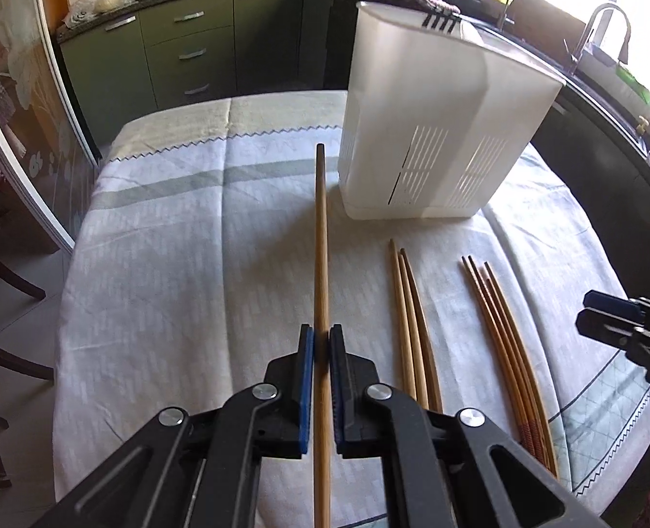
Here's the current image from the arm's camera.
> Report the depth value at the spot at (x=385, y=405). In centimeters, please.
7.3 centimeters.
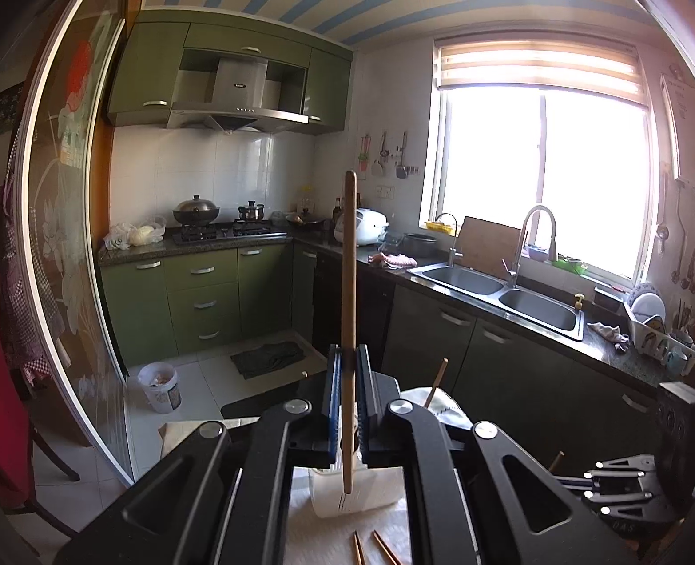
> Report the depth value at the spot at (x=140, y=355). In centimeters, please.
129.9 centimeters.
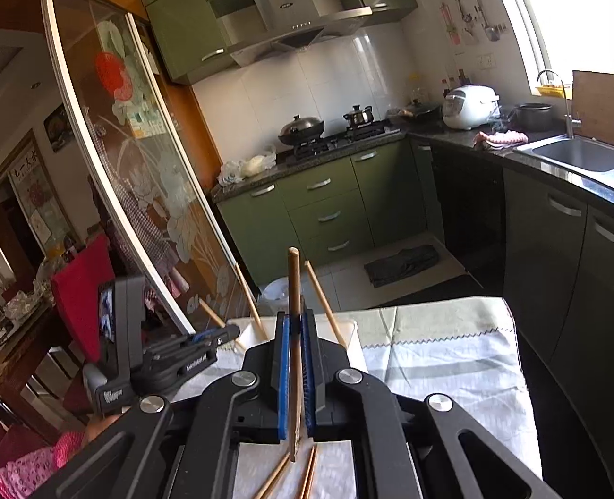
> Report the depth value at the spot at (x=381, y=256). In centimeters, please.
198.6 centimeters.
